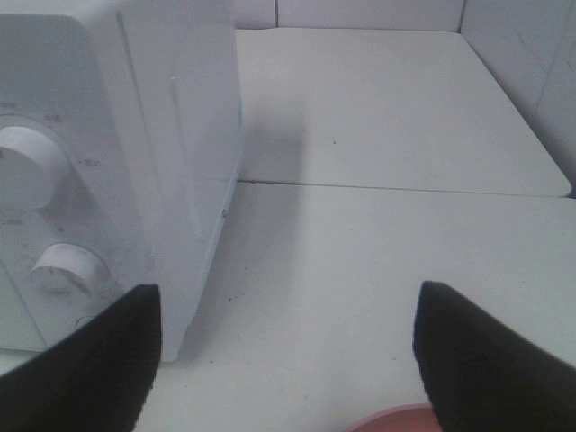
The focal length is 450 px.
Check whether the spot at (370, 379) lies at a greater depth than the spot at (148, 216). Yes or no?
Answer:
Yes.
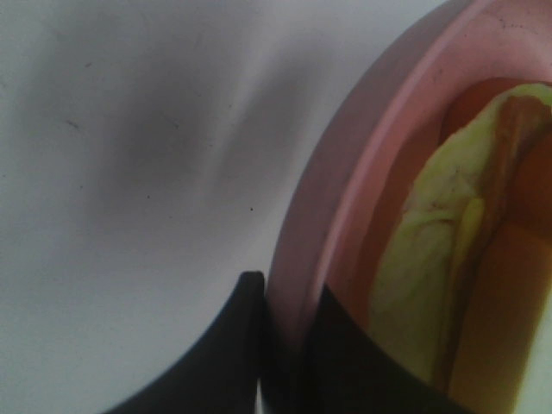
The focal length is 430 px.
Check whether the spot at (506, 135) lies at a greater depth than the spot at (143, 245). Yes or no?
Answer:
No.
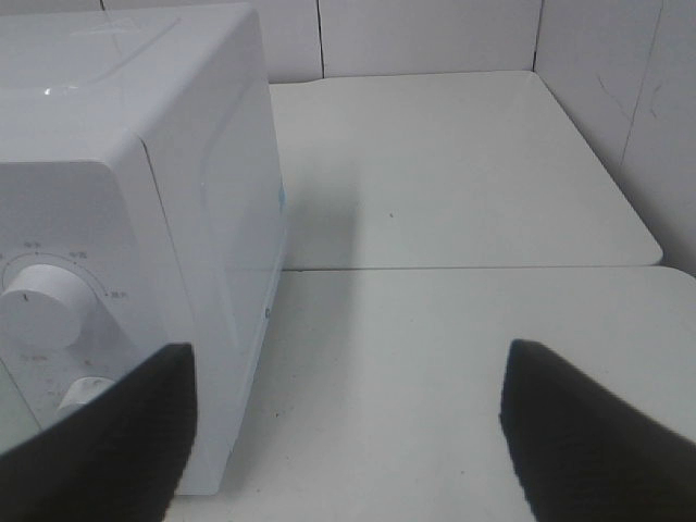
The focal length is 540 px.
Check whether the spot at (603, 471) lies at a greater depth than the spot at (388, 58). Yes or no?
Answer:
No.
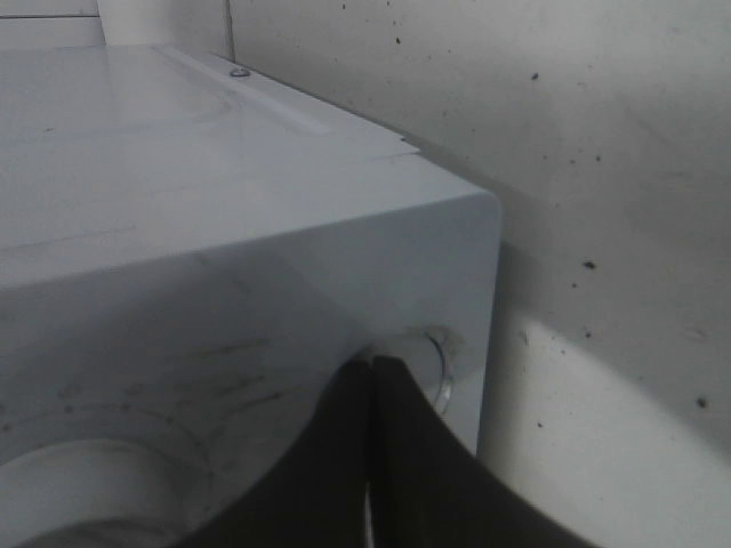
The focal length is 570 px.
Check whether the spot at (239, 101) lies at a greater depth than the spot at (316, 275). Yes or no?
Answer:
Yes.
